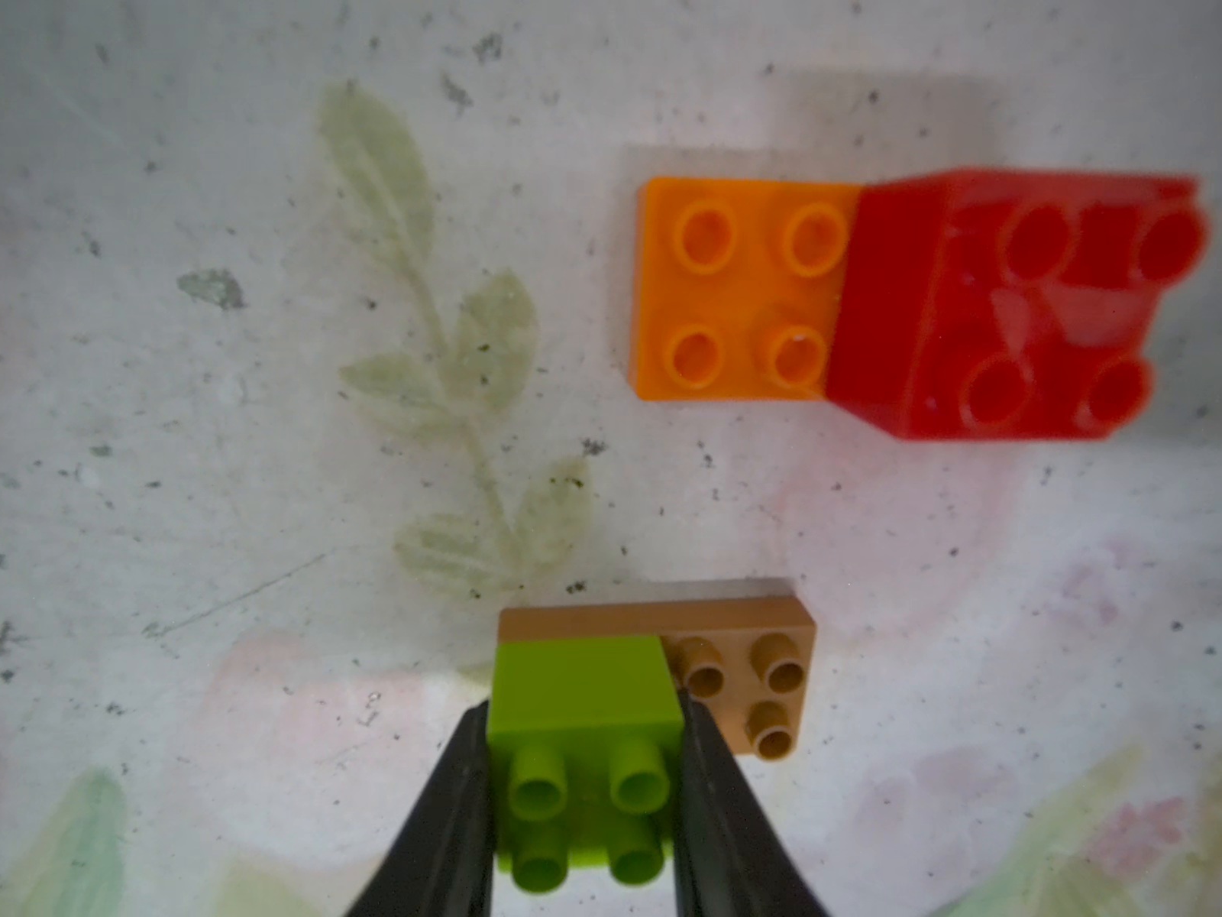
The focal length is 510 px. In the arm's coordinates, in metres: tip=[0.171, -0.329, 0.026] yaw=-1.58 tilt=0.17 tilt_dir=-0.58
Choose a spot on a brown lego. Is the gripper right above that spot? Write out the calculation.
Brown lego: at (736, 644)
Going straight down, the gripper lands at: (581, 737)
Offset right in the picture ≈ 0.032 m
Offset up in the picture ≈ 0.010 m
Picture right, in the arm's axes = (cos(yaw), sin(yaw)) = (cos(-1.58), sin(-1.58)) = (-0.009, -1.000)
Picture up, in the arm's axes = (-sin(yaw), cos(yaw)) = (1.000, -0.009)
Move = offset right × picture right + offset up × picture up = 0.032 × (-0.009, -1.000) + 0.010 × (1.000, -0.009) = (0.010, -0.032) m
Target = tip + move = (0.171, -0.329) + (0.010, -0.032) = (0.181, -0.361) m
Distance to move = √(0.010² + (-0.032)²) = 0.034 m
Lined up (within 0.02 m)? 0.034 ≥ 0.02, so no
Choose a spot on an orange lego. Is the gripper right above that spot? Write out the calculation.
Orange lego: at (741, 246)
Going straight down, the gripper lands at: (581, 737)
Offset right in the picture ≈ 0.024 m
Offset up in the picture ≈ 0.080 m
Picture right, in the arm's axes = (cos(yaw), sin(yaw)) = (cos(-1.58), sin(-1.58)) = (-0.009, -1.000)
Picture up, in the arm's axes = (-sin(yaw), cos(yaw)) = (1.000, -0.009)
Move = offset right × picture right + offset up × picture up = 0.024 × (-0.009, -1.000) + 0.080 × (1.000, -0.009) = (0.080, -0.025) m
Target = tip + move = (0.171, -0.329) + (0.080, -0.025) = (0.251, -0.354) m
Distance to move = √(0.080² + (-0.025)²) = 0.084 m
Lined up (within 0.02 m)? 0.084 ≥ 0.02, so no
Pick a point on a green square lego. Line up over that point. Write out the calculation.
Green square lego: at (583, 733)
Going straight down, the gripper lands at: (581, 737)
Offset right in the picture ≈ -0.001 m
Offset up in the picture ≈ 0.012 m
Picture right, in the arm's axes = (cos(yaw), sin(yaw)) = (cos(-1.58), sin(-1.58)) = (-0.009, -1.000)
Picture up, in the arm's axes = (-sin(yaw), cos(yaw)) = (1.000, -0.009)
Move = offset right × picture right + offset up × picture up = -0.001 × (-0.009, -1.000) + 0.012 × (1.000, -0.009) = (0.012, 0.001) m
Target = tip + move = (0.171, -0.329) + (0.012, 0.001) = (0.183, -0.328) m
Distance to move = √(0.012² + 0.001²) = 0.012 m
Lined up before the move (within 0.02 m)? 0.012 < 0.02, so yes
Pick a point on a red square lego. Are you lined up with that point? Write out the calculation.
Red square lego: at (1011, 275)
Going straight down, the gripper lands at: (581, 737)
Offset right in the picture ≈ 0.047 m
Offset up in the picture ≈ 0.077 m
Picture right, in the arm's axes = (cos(yaw), sin(yaw)) = (cos(-1.58), sin(-1.58)) = (-0.009, -1.000)
Picture up, in the arm's axes = (-sin(yaw), cos(yaw)) = (1.000, -0.009)
Move = offset right × picture right + offset up × picture up = 0.047 × (-0.009, -1.000) + 0.077 × (1.000, -0.009) = (0.077, -0.048) m
Target = tip + move = (0.171, -0.329) + (0.077, -0.048) = (0.248, -0.377) m
Distance to move = √(0.077² + (-0.048)²) = 0.091 m
Lined up (within 0.02 m)? 0.091 ≥ 0.02, so no
